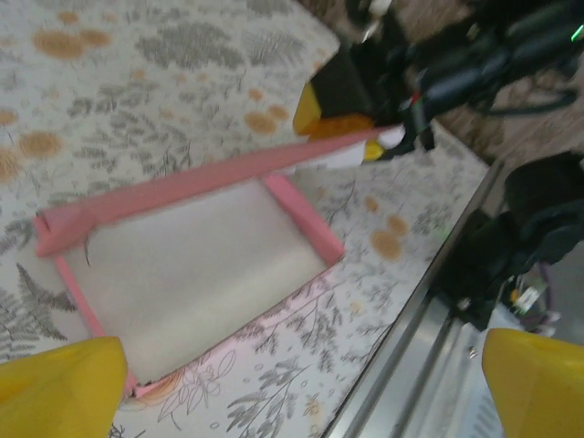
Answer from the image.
1. Find the distance between point (285, 182) and the camera. Tell me briefly.
Estimated at 0.362 m.
2. Estimate the camera's range to point (133, 384). Tell me briefly.
I'd say 0.217 m.
3. How far from the camera would you say point (175, 51) is? Tell me briefly.
About 0.437 m from the camera.
4. Which sits in front relative to the camera, point (254, 305) or point (269, 236)? Tell me briefly.
It's point (254, 305).
5. If you stretched a string from point (133, 384) straight to point (175, 51), how long would it be? Tell me briefly.
Around 0.383 m.
6. Distance of point (380, 309) from the lens? Tell me briefly.
Looks like 0.335 m.
7. Point (161, 154) — depth? Tell me briefly.
The camera is 0.334 m from point (161, 154).
